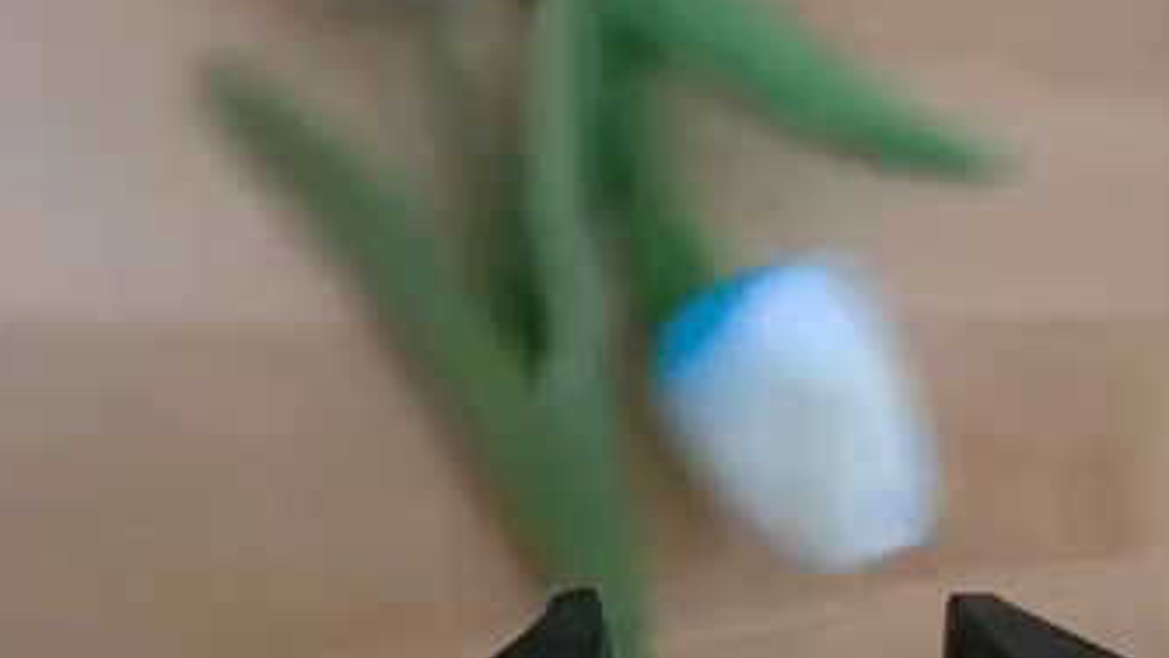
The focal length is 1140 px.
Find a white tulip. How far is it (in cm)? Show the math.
Position in the image: (785, 390)
Endpoints: (742, 279), (848, 568)
Apparent size = √((848 - 742)² + (568 - 279)²) = 308 px
True size ≈ 4.5 cm
Distance = focal length × true size / apparent size = 1140 × 4.5 / 308 = 16.7 cm
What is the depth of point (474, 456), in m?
0.171
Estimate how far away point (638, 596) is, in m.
0.184
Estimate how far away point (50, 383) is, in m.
0.145
